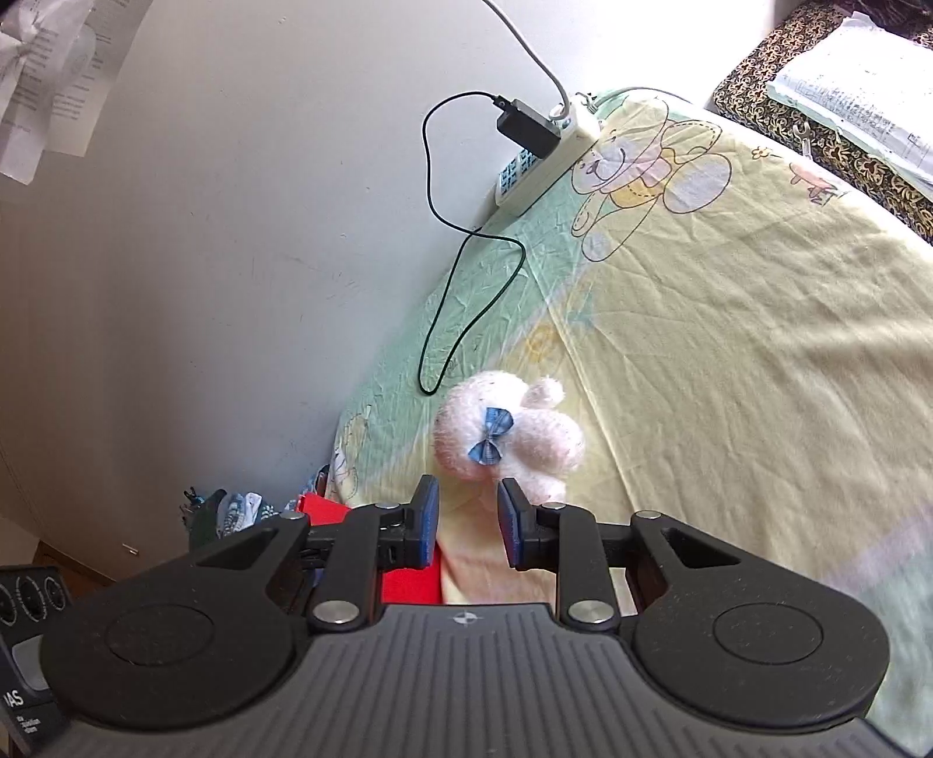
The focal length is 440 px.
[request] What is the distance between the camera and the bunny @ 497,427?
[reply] 27.9 centimeters
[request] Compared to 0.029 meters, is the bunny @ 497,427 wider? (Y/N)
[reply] Y
